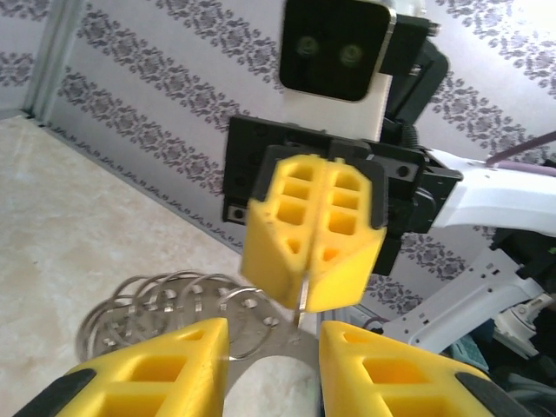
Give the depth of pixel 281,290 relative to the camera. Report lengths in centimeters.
11.4

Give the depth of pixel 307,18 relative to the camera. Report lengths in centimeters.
13.7

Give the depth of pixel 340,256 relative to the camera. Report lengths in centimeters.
11.3

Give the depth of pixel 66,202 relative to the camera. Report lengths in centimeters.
55.1

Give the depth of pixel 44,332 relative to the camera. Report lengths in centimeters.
38.0

